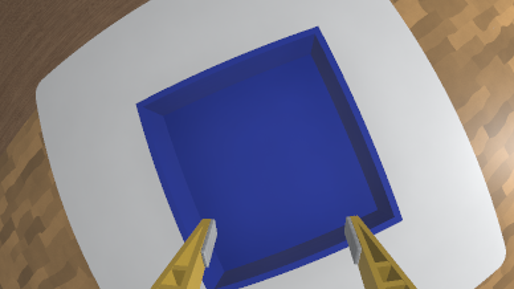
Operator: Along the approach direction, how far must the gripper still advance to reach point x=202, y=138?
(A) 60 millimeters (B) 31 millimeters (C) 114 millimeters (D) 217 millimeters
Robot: (C) 114 millimeters
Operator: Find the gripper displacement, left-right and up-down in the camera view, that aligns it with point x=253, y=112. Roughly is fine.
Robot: 19 millimeters left; 14 millimeters up
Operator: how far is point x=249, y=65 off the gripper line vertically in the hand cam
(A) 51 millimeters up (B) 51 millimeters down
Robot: (A) 51 millimeters up
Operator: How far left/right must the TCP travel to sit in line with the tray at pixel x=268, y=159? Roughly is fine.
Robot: 8 millimeters left
